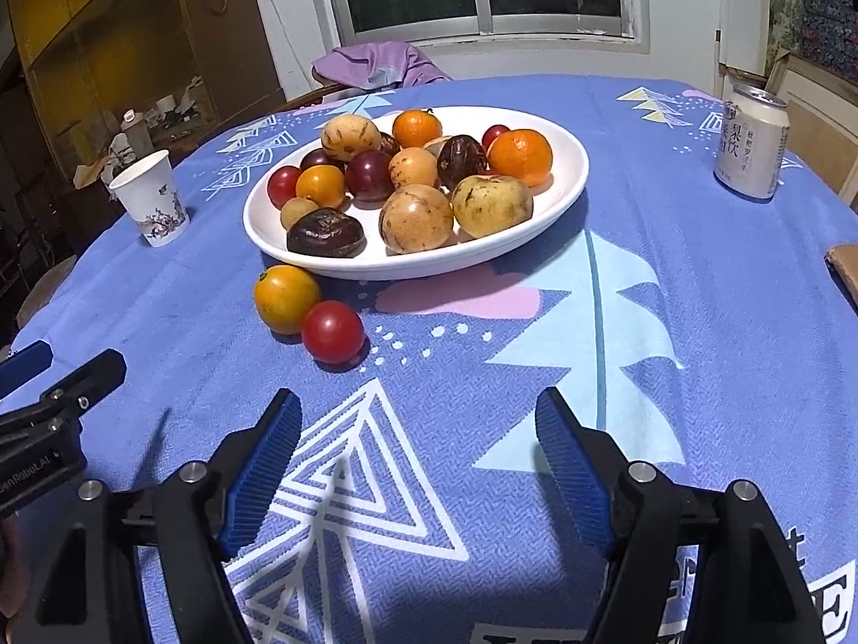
If you stood behind the camera looking the way it points, which hand would be on the side of the paper cup: right or left?
=> Left.
In pixel coordinates where y counts downward from the top row, which of the orange fruit at x=521, y=152 or the red tomato at x=330, y=330 has the smaller y value?
=> The orange fruit.
If objects in the photo were listed from top to bottom, which of the red tomato at x=330, y=330 or the paper cup would come earlier?
=> The paper cup.
A vertical line sweeps across the photo from left to right. Which does it reach last, the red tomato at x=330, y=330 or the paper cup?
=> The red tomato.
